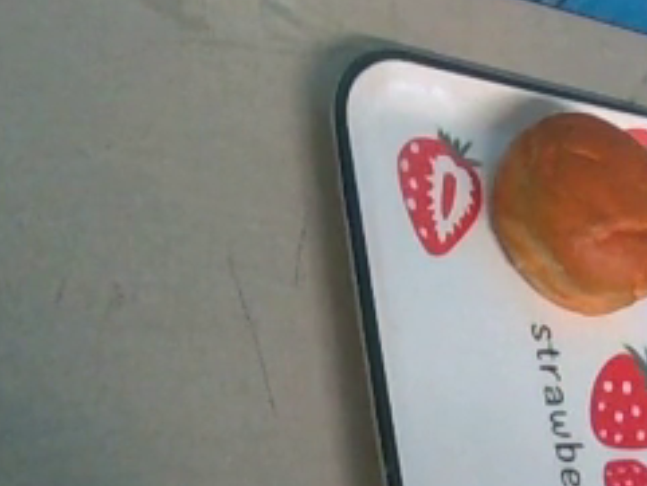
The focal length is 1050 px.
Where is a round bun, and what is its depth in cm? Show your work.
Pixel: (581, 205)
Edges: (545, 297), (625, 136)
Size in the image = √((625 - 545)² + (297 - 136)²) = 180 px
Physical size ≈ 8.3 cm
Distance = focal length × physical size / size in the image = 1050 × 8.3 / 180 = 48.4 cm
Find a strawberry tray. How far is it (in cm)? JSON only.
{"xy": [581, 460], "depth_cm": 46.8}
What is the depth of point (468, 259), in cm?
47.0
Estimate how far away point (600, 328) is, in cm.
50.3
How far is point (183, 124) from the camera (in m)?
0.42
